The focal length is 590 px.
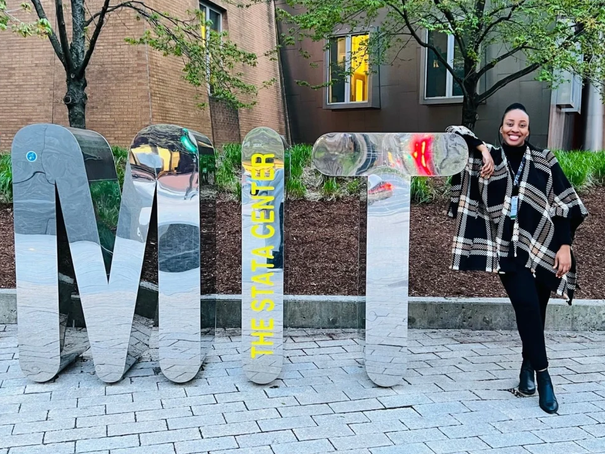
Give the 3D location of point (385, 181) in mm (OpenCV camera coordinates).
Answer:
(543, -299, 3839)

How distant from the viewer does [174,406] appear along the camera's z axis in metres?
3.63

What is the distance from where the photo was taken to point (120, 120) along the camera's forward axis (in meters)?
12.2

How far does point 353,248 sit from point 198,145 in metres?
3.23

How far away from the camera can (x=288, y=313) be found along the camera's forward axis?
5233mm

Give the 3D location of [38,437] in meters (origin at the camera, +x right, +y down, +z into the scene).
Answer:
(-1.44, 1.15, 3.19)

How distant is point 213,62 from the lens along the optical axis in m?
8.99

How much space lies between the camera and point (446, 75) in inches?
570

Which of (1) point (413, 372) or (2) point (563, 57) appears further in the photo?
(2) point (563, 57)

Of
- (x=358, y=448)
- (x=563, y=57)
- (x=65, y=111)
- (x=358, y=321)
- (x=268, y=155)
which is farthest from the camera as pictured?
(x=65, y=111)

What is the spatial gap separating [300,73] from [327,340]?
12979 mm

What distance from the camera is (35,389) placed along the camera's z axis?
3867 mm

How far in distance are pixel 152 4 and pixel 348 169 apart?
392 inches

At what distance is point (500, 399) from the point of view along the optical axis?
374 cm

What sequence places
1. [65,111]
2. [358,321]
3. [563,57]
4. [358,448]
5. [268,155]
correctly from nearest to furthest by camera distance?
1. [358,448]
2. [268,155]
3. [358,321]
4. [563,57]
5. [65,111]

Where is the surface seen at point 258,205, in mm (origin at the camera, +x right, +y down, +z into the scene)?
(-287, -138, 3839)

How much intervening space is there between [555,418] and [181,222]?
2.62 m

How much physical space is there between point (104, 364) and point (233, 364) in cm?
93

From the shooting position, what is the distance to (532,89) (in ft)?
45.3

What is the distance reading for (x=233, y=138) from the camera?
15.2 metres

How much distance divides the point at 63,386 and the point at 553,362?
353 cm

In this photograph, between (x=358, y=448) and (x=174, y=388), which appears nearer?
(x=358, y=448)
